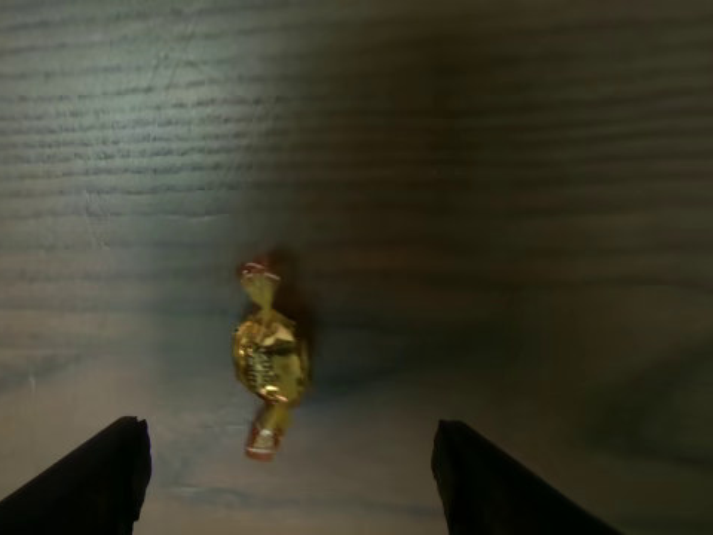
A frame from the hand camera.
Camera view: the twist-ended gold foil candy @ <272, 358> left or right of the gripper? Left
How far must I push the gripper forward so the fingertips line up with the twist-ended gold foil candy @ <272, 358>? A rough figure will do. 3cm
